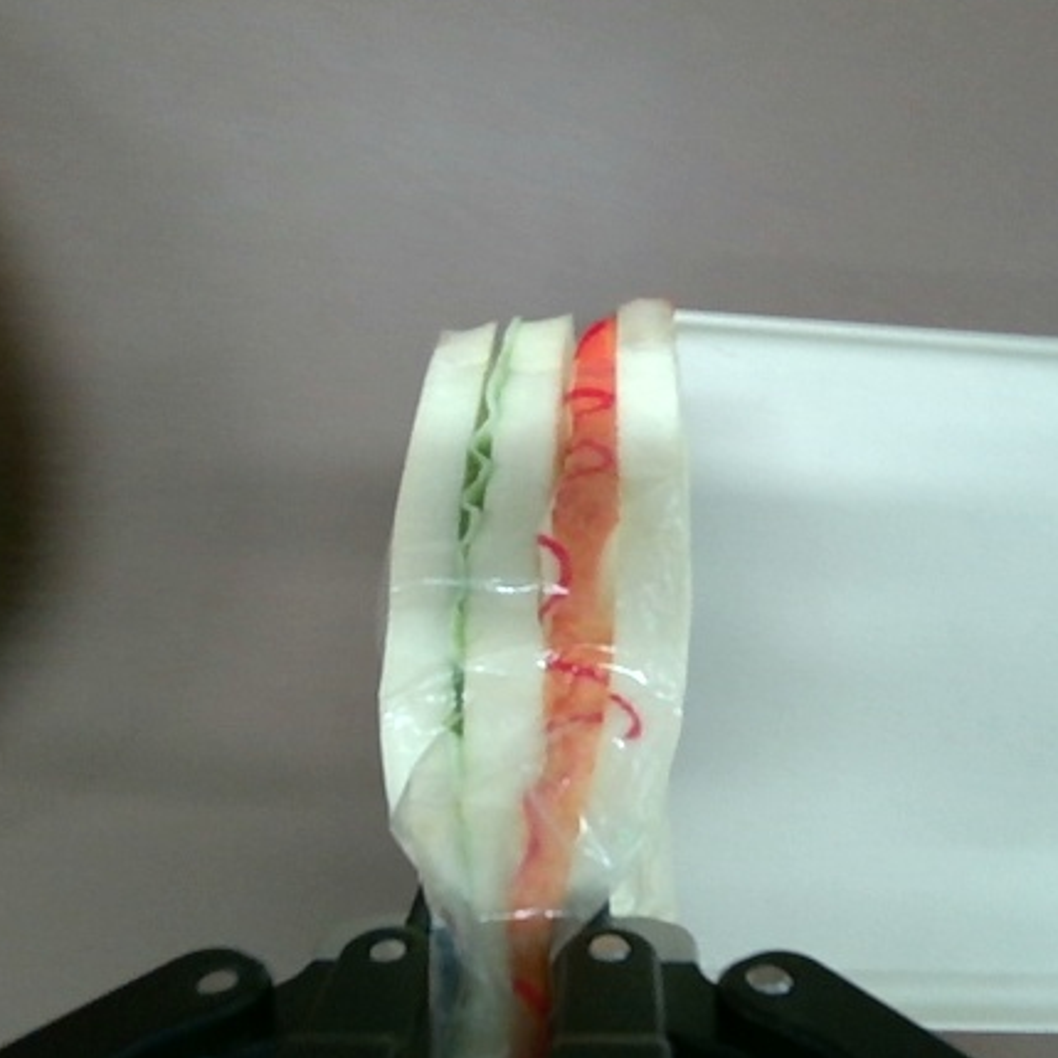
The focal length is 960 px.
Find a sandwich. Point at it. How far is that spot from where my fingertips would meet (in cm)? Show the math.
Where the fingertips would meet: at (527, 874), depth ≈ 16.3 cm
Sandwich: at (533, 644), depth ≈ 14.1 cm
Ahead = object depth − fingertip depth = 14.1 − 16.3 = -2.2 cm
Right of the fingertips ≈ 0.3 cm
Down from the fingertips ≈ -4.1 cm
Straight-line distance = √(ahead² + right² + down²) = √((-2.2)² + 0.3² + (-4.1)²) = 4.7 cm
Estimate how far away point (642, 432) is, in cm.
16.4
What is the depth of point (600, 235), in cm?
30.6
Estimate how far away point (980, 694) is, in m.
0.350
